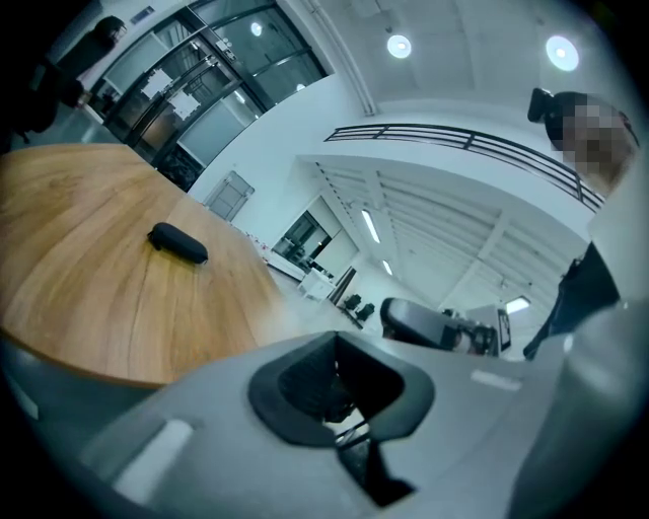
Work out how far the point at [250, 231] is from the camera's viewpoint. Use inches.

121 in

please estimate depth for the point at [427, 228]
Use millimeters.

2258 mm

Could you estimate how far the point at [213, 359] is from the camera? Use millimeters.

179 mm

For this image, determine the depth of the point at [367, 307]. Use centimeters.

496 cm

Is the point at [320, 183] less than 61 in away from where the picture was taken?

No

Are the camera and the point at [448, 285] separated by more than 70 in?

Yes

